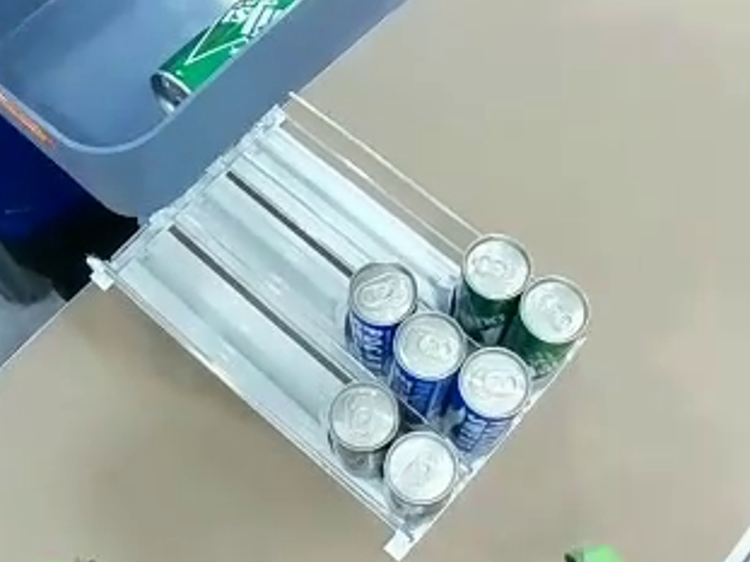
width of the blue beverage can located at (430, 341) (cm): 4.4
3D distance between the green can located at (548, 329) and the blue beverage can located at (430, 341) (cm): 8.7
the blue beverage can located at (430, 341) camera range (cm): 61.1
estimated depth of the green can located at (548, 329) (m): 0.613
